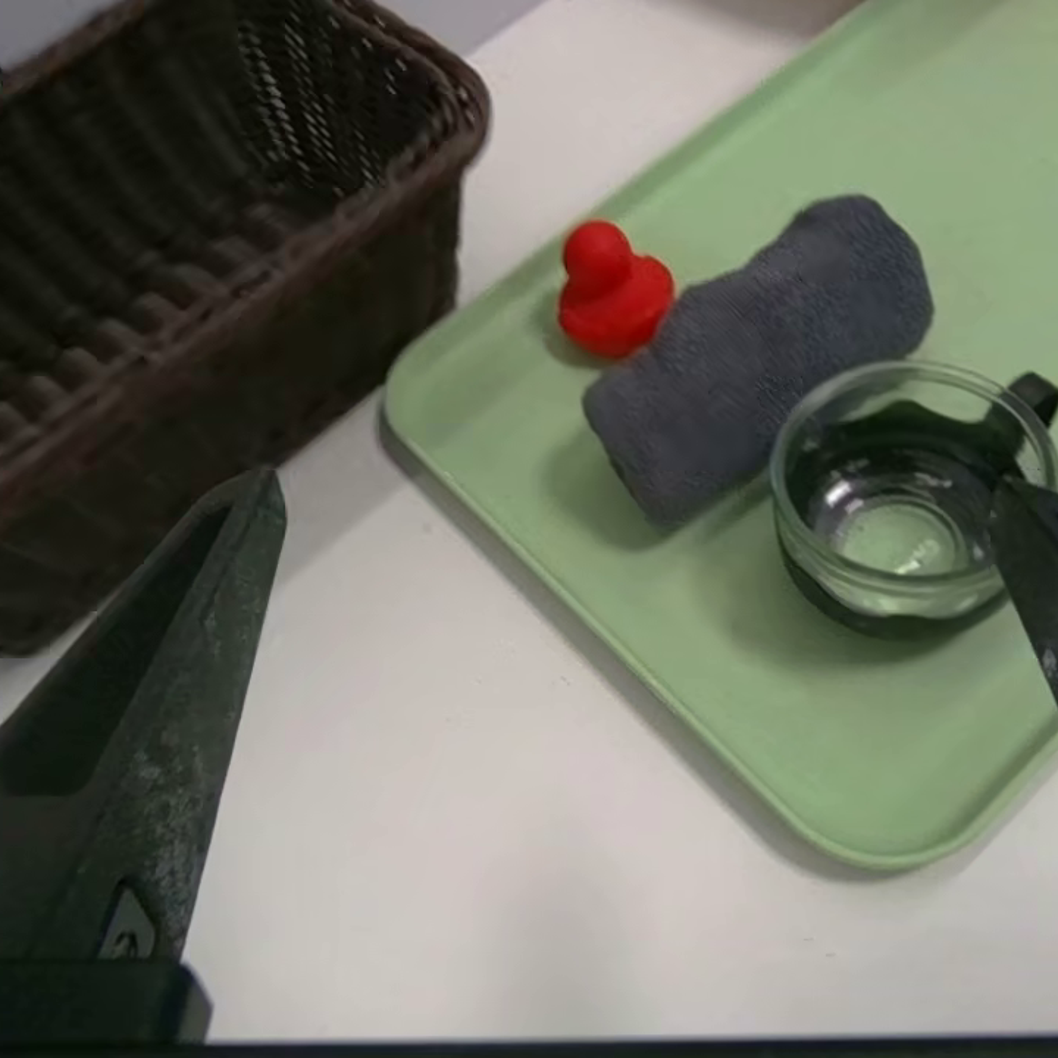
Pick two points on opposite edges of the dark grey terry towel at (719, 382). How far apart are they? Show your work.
Real size ≈ 12.2 cm
Edges: (615, 466), (907, 235)
Size in the image = √((907 - 615)² + (466 - 235)²) = 372 px
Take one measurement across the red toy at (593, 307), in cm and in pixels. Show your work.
Real size ≈ 4.0 cm
Edges: (569, 337), (637, 254)
Size in the image = √((637 - 569)² + (337 - 254)²) = 107 px
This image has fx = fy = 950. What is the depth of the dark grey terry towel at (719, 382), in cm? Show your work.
Depth = focal length · real size / size in the image = 950 · 12.2 / 372 = 31.2 cm
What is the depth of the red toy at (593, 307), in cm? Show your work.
Depth = focal length · real size / size in the image = 950 · 4.0 / 107 = 35.5 cm
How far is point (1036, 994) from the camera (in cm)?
23.3
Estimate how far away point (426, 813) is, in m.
0.292
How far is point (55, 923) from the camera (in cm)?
6.4
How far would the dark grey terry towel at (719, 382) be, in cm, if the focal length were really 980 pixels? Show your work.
Depth = focal length · real size / size in the image = 980 · 12.2 / 372 = 32.1 cm
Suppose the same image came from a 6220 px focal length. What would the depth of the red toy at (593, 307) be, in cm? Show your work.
Depth = focal length · real size / size in the image = 6220 · 4.0 / 107 = 232.5 cm
